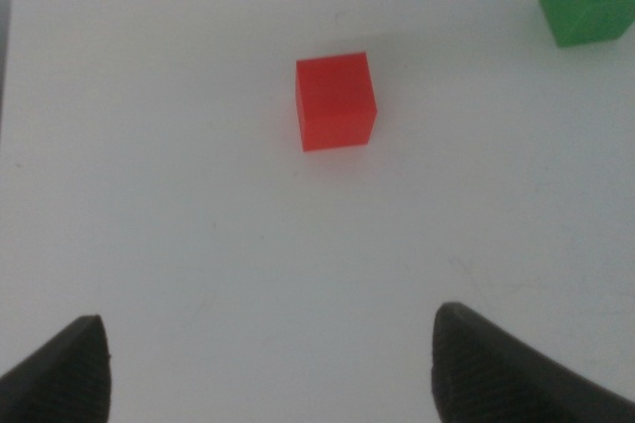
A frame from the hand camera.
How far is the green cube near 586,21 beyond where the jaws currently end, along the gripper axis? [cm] about 31.1 cm
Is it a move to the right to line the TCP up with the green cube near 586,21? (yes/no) yes
